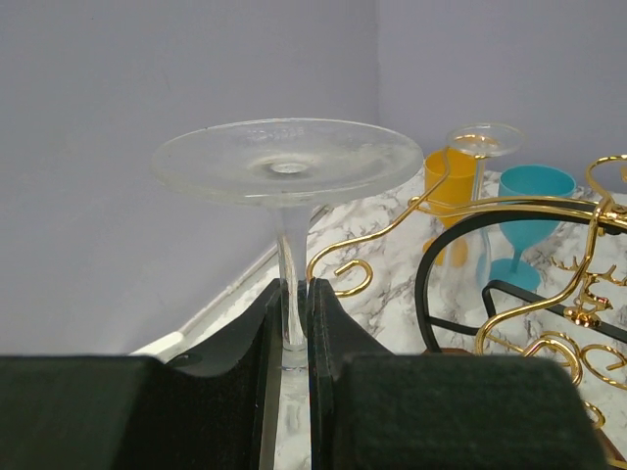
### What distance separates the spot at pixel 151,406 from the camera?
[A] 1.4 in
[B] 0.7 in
A

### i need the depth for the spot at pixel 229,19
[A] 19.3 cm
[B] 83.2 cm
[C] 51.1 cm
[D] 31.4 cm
C

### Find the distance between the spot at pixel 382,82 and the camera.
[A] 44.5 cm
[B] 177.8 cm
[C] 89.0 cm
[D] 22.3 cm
C

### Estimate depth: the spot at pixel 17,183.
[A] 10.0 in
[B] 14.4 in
B

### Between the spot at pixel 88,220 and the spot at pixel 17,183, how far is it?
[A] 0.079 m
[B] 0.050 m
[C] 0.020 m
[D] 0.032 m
A

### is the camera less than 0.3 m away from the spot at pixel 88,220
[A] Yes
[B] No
B

